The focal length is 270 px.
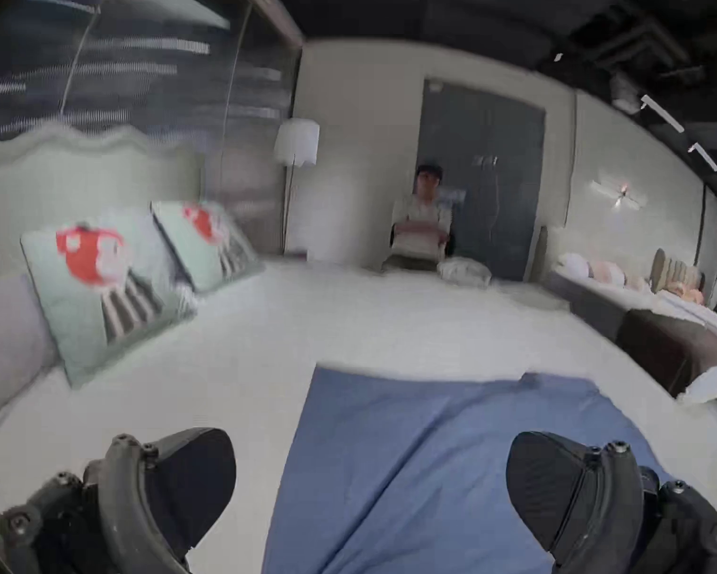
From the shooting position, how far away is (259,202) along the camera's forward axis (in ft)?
7.293

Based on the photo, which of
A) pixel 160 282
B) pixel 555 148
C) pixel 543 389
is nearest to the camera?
pixel 543 389

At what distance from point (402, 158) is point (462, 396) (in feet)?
8.569

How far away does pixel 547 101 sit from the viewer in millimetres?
2106

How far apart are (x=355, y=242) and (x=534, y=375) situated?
245.7 cm

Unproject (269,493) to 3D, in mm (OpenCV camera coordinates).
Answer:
(-111, 245, 248)

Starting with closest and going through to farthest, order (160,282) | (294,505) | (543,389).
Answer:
(294,505), (543,389), (160,282)

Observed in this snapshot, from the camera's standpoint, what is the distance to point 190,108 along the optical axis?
3.701 ft

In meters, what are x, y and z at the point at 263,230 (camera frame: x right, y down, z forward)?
(-0.872, -0.525, 2.344)

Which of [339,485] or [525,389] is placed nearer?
[339,485]

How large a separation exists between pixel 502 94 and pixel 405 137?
125.7 cm

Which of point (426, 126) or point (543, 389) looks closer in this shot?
point (543, 389)

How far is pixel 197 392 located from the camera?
40.2 cm

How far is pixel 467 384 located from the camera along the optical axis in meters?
0.471

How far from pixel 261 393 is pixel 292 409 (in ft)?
0.222

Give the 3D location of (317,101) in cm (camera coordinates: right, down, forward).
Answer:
(-46.7, -199.3, 244.3)

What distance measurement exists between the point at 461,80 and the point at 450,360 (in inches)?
119.75

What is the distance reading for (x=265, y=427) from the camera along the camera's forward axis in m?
0.352

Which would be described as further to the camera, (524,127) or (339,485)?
(524,127)

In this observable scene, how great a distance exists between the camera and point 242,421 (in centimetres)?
35.6

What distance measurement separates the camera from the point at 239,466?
279mm

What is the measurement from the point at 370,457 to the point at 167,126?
63.84 inches

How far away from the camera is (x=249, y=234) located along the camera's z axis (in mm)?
2104
